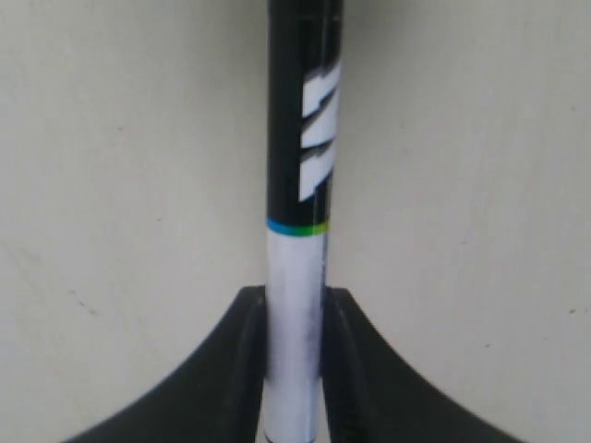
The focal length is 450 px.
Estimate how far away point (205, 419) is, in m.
0.063
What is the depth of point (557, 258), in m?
0.167
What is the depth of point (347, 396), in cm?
7.7
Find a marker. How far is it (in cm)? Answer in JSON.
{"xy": [305, 27], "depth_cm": 8.0}
